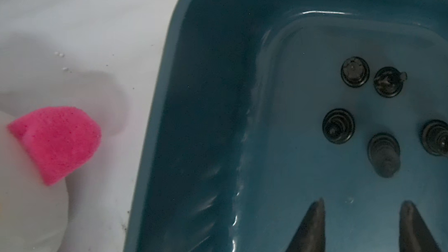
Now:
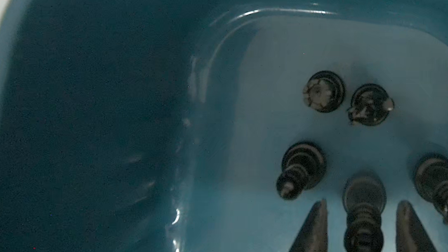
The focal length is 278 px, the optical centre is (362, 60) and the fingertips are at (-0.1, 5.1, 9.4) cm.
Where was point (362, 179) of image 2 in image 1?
[382, 136]
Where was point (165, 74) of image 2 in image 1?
[242, 56]
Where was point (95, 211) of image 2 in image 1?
[202, 142]
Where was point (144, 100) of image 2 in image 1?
[231, 72]
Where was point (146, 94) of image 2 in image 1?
[232, 67]
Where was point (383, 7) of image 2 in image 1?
[398, 11]
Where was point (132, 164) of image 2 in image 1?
[220, 116]
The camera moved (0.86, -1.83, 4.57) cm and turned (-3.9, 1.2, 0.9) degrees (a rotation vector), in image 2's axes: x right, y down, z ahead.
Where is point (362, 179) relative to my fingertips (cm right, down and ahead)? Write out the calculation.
Same point in image 1: (382, 136)
Lens distortion: small
Corrected for the turn = (382, 136) rotated by (3.9, -1.2, -0.9) degrees = (377, 116)
Disparity in y = 116 - 179 = -63 px
Pixels from centre = 116 - 60 = 56 px
Depth = (focal length × move down - pixels from centre × move ahead) / disparity = (278 × (-1.83) - 56 × 4.57) / (-63) = (-508.74 - 255.92) / (-63) = -764.66 / (-63) = 12.1 cm
Right of the camera ≈ 0.0 cm
Down from the camera ≈ 4.8 cm
Offset = (right, down, depth) - fingertips = (0.0, 4.8, 12.1) - (-0.1, 5.1, 9.4) = (0.1, -0.3, 2.7) cm
Between the fingers? no
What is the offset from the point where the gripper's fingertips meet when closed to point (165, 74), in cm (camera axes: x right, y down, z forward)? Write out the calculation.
Same point in image 1: (242, 56)
Lens distortion: small
Corrected for the turn = (242, 56) rotated by (3.9, -1.2, -0.9) degrees = (234, 39)
Disparity in x = 234 - 165 = 69 px
Pixels from centre = 234 - 362 = -128 px
Depth = (focal length × move right - pixels from centre × move ahead) / disparity = (278 × 0.86 - (-128) × 4.57) / 69 = (239.08 - (-584.96)) / 69 = 824.04 / 69 = 11.9 cm
Right of the camera = (x - centre x) × depth / focal length = (165 - 362) × 11.9 / 278 = -8.4 cm
Down from the camera = (y - centre y) × depth / focal length = (74 - 60) × 11.9 / 278 = 0.6 cm
Offset = (right, down, depth) - fingertips = (-8.4, 0.6, 11.9) - (-0.1, 5.1, 9.4) = (-8.3, -4.5, 2.5) cm
Between the fingers? no
